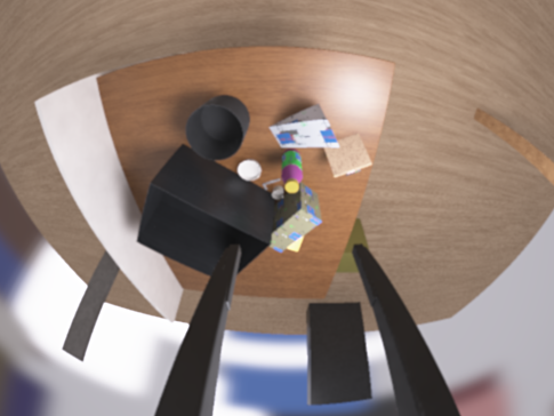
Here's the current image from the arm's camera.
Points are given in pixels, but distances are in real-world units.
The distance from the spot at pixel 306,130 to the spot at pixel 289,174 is 10.5cm.
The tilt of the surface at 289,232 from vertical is 90 deg.
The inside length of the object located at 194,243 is 31.5cm.
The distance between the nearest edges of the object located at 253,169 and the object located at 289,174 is 6.5cm.
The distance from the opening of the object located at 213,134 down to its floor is 10.0cm.
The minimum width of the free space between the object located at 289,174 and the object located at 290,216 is 6.0cm.
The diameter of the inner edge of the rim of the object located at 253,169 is 6.1cm.
